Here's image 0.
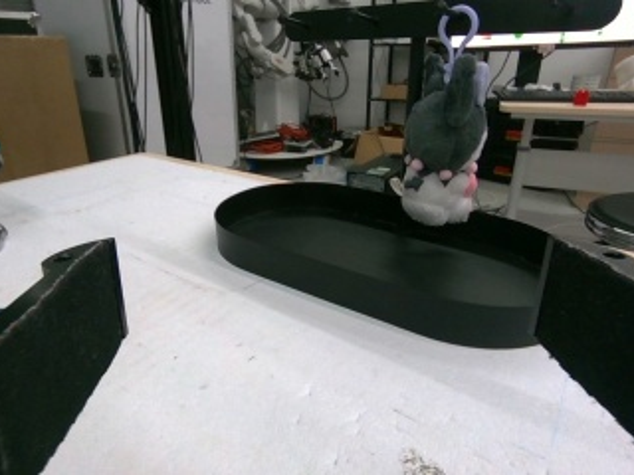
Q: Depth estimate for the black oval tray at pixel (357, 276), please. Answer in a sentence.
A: The image puts the black oval tray at pixel (357, 276) at a depth of 0.281 meters.
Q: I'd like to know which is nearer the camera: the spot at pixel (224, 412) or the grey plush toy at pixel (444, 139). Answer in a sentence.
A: Checking the spot at pixel (224, 412) against the grey plush toy at pixel (444, 139), the one with less depth is the spot at pixel (224, 412).
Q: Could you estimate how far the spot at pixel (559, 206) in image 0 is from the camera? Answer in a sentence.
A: Looking through the camera, the spot at pixel (559, 206) in image 0 is about 2.361 meters away.
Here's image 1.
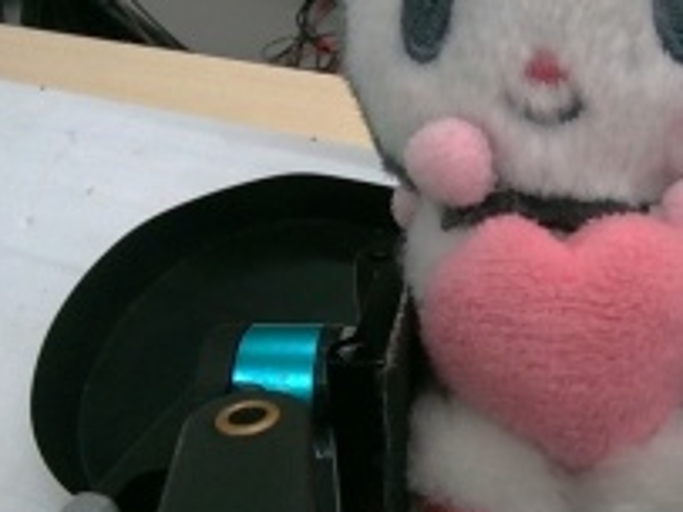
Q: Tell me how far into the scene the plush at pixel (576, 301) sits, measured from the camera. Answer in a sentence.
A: Relative to the camera, the plush at pixel (576, 301) sits at a depth of 0.066 meters.
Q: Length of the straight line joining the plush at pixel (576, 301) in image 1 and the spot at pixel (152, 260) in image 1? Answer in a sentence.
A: The distance from the plush at pixel (576, 301) in image 1 to the spot at pixel (152, 260) in image 1 is 0.291 meters.
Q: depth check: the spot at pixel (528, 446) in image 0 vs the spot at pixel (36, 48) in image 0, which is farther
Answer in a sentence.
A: From the camera's viewpoint, the farther of the spot at pixel (528, 446) in image 0 and the spot at pixel (36, 48) in image 0 is the spot at pixel (36, 48) in image 0.
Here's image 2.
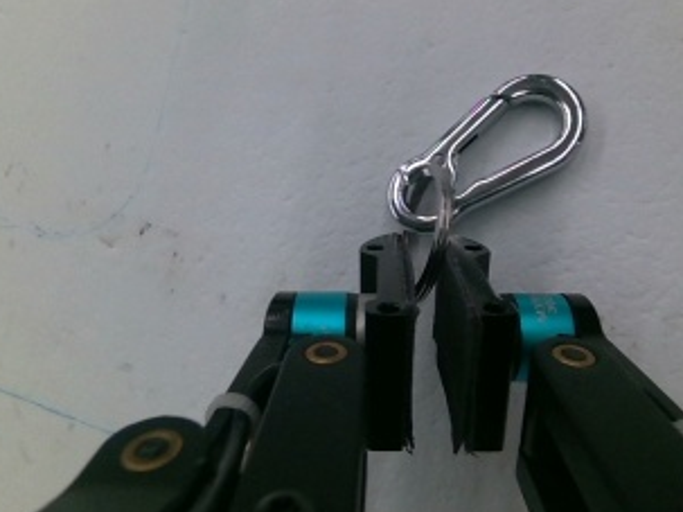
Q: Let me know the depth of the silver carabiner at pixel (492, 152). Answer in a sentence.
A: The image puts the silver carabiner at pixel (492, 152) at a depth of 0.116 meters.
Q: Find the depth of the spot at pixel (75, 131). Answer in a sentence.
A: The distance between the lens and the spot at pixel (75, 131) is 0.169 meters.
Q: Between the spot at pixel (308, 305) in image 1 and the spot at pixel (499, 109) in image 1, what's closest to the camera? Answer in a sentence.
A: For the spot at pixel (308, 305) in image 1 versus the spot at pixel (499, 109) in image 1, closer to the camera is the spot at pixel (499, 109) in image 1.
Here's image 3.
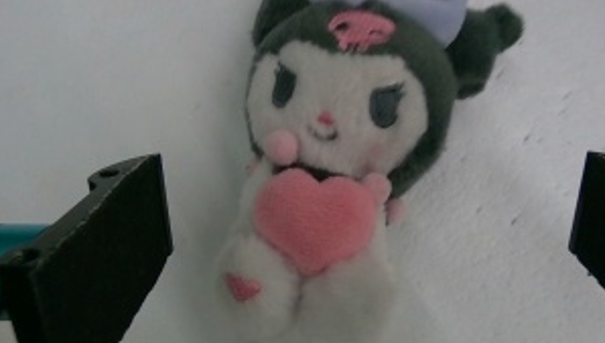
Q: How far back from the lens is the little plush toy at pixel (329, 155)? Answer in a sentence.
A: Along the camera's viewing axis, the little plush toy at pixel (329, 155) is 0.121 meters out.
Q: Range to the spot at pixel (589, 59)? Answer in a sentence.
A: The range from the camera to the spot at pixel (589, 59) is 0.176 meters.
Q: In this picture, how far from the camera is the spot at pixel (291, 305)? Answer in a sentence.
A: Along the camera's viewing axis, the spot at pixel (291, 305) is 0.110 meters out.
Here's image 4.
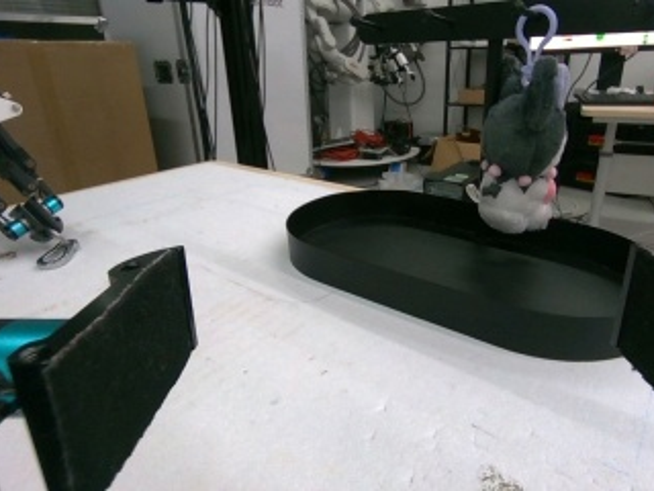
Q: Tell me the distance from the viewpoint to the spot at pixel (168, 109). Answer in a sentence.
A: The distance between the camera and the spot at pixel (168, 109) comes out to 2.348 meters.
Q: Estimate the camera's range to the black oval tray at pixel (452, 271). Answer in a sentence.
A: From the viewpoint of this photo, the black oval tray at pixel (452, 271) is 0.348 meters away.
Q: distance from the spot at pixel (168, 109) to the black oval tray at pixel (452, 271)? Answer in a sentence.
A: Measured in 3D, the distance from the spot at pixel (168, 109) to the black oval tray at pixel (452, 271) is 2.315 meters.
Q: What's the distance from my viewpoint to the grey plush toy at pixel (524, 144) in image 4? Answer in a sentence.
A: The z-distance from the camera to the grey plush toy at pixel (524, 144) in image 4 is 0.301 meters.
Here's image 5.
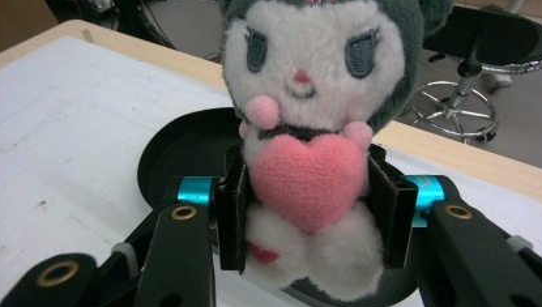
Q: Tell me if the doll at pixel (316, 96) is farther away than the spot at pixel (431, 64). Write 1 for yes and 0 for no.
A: 0
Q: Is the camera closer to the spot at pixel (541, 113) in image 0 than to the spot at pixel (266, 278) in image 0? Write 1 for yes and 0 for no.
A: 0
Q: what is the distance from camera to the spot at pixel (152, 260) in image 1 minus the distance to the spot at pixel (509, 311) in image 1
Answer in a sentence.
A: The depth gap between the spot at pixel (509, 311) in image 1 and the farther spot at pixel (152, 260) in image 1 is 0.271 meters.
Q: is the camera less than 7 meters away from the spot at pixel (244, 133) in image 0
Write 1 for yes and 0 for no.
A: 1
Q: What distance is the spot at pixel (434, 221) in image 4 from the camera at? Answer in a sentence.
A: The scene depth at the spot at pixel (434, 221) in image 4 is 0.427 meters.
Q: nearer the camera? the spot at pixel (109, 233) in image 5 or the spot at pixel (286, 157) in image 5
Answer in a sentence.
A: Of the spot at pixel (109, 233) in image 5 and the spot at pixel (286, 157) in image 5, nearest the camera position is the spot at pixel (286, 157) in image 5.
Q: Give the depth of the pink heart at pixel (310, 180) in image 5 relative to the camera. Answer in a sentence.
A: The camera sees the pink heart at pixel (310, 180) in image 5 at a depth of 0.065 meters.
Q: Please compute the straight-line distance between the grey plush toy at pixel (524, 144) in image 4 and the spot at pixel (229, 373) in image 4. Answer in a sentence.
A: The vector from the grey plush toy at pixel (524, 144) in image 4 to the spot at pixel (229, 373) in image 4 has a length of 0.244 meters.
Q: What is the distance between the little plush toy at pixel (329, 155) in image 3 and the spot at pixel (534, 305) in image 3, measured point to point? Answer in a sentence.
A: The vector from the little plush toy at pixel (329, 155) in image 3 to the spot at pixel (534, 305) in image 3 has a length of 0.095 meters.
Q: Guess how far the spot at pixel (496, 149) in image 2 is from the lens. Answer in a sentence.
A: The distance between the camera and the spot at pixel (496, 149) in image 2 comes out to 0.115 meters.
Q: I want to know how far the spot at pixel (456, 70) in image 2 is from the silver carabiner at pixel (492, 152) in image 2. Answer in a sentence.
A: Between the spot at pixel (456, 70) in image 2 and the silver carabiner at pixel (492, 152) in image 2, the distance is 0.024 meters.
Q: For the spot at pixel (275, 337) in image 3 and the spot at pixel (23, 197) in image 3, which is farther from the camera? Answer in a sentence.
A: Comparing the spot at pixel (275, 337) in image 3 with the spot at pixel (23, 197) in image 3, the object at greater depth is the spot at pixel (23, 197) in image 3.
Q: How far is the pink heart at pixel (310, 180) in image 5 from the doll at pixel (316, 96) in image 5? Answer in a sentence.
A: The distance of the pink heart at pixel (310, 180) in image 5 from the doll at pixel (316, 96) in image 5 is about 0.020 meters.
